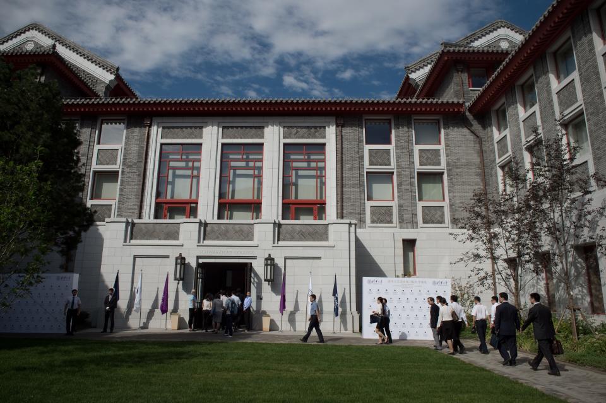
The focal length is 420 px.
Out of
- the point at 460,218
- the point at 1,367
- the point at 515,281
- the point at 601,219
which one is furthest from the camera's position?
the point at 460,218

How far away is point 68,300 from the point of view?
50.5 feet

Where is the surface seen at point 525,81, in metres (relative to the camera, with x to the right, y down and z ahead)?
(9.51, -5.13, 18.05)

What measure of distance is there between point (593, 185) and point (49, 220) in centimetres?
1839

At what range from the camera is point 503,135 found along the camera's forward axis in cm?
1955

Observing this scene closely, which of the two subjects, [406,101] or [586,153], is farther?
[406,101]

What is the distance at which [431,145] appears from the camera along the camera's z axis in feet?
71.2

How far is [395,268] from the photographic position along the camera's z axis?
19.8 metres

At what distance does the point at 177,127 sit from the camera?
71.8 feet

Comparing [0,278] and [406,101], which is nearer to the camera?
[0,278]

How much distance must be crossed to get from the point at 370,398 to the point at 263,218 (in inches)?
518

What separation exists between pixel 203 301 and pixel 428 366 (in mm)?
10086

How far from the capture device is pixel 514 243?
15453 mm

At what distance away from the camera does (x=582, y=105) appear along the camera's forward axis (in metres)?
14.1

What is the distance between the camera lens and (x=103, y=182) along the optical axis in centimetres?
2162

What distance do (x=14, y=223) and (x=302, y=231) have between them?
35.8 feet

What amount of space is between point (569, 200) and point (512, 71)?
6499mm

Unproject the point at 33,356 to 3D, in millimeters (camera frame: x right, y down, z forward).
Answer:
(-6585, 3774, 10305)

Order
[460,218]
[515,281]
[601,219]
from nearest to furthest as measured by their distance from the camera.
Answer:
[601,219] → [515,281] → [460,218]

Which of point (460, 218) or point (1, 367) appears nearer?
point (1, 367)

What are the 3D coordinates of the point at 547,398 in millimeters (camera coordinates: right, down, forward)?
(4186, 3370, 7227)

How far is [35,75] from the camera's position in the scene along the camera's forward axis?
15.1 m

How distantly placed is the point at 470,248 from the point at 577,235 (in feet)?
21.8
